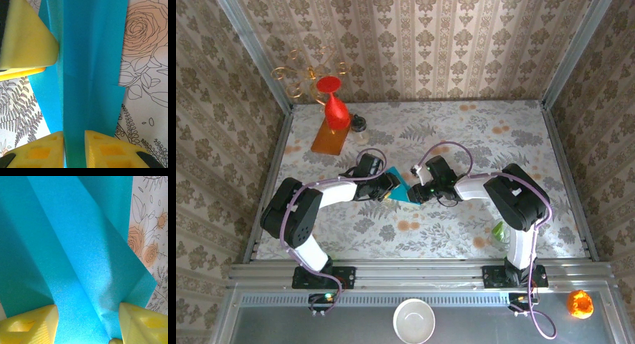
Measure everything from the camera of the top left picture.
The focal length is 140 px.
[request] From this vantage point, how far off is the paper seen at (90, 53)?
[reply] 93 mm
[request] For a straight-on approach to the paper seen at (90, 53), what lateral and vertical repositioning does the gripper need first?
[reply] 10 mm right, 52 mm up
